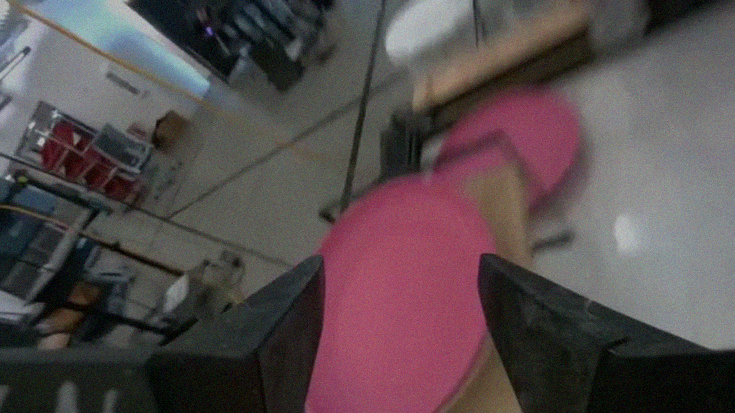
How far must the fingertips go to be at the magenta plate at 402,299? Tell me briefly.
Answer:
My estimate: 7.5 inches.
